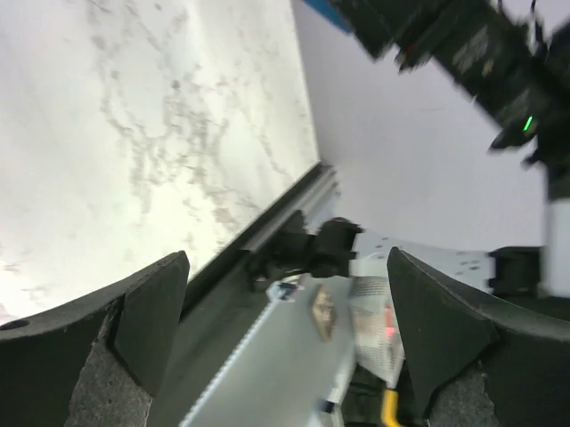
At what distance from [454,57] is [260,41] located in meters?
0.379

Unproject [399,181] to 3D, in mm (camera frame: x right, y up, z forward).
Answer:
(251, 76, 803)

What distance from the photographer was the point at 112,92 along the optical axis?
13.59 inches

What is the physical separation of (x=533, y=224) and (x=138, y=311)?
0.825 metres

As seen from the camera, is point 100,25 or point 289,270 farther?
point 289,270

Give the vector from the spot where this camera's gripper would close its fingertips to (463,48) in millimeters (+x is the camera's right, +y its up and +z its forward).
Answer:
(136, 148, 119)

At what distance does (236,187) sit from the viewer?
52.4 centimetres

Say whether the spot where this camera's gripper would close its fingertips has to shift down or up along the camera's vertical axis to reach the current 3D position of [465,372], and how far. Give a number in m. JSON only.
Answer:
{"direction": "down", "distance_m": 0.019}

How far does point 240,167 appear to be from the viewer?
532 mm

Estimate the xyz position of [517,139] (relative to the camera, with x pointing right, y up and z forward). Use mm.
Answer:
(185, 62, 281)

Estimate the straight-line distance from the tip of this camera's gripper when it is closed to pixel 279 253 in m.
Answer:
0.456

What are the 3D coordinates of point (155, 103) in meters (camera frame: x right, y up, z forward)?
(-0.152, 0.125, 0.391)

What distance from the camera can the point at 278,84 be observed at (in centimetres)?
61.9

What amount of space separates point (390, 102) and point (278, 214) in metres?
0.340

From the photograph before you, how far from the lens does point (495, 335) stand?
7.0 centimetres

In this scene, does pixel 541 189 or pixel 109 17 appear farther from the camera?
pixel 541 189

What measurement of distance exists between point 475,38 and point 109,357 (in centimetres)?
30.7

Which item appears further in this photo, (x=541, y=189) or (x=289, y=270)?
(x=541, y=189)

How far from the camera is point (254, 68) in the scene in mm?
555

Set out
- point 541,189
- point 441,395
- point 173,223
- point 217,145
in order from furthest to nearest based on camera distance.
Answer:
point 541,189 → point 217,145 → point 173,223 → point 441,395

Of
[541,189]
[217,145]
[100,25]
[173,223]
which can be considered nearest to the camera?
[100,25]

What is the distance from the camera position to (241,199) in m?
0.537

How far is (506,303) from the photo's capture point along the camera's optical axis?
8.8 cm

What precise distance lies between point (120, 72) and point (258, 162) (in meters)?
0.258

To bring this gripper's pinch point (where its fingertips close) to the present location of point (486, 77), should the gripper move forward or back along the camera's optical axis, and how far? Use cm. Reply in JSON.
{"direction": "forward", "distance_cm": 12.1}

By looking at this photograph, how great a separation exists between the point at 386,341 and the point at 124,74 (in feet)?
2.930

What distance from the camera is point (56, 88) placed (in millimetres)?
299
